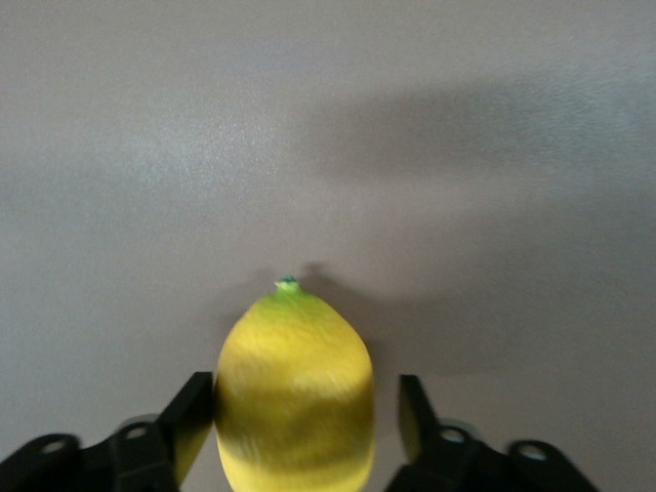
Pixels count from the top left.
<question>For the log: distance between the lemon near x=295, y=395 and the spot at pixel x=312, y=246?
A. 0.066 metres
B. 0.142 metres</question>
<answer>A</answer>
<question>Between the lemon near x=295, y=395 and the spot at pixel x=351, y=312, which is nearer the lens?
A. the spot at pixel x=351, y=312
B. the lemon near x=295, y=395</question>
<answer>B</answer>
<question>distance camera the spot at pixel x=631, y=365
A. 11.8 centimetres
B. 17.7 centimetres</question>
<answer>B</answer>
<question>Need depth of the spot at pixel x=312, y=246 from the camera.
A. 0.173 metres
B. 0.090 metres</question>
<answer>A</answer>
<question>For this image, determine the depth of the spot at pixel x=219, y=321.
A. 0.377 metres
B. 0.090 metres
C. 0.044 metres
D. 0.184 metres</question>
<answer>D</answer>
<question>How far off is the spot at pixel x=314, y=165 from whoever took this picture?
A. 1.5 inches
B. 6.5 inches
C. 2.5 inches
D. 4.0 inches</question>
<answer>B</answer>
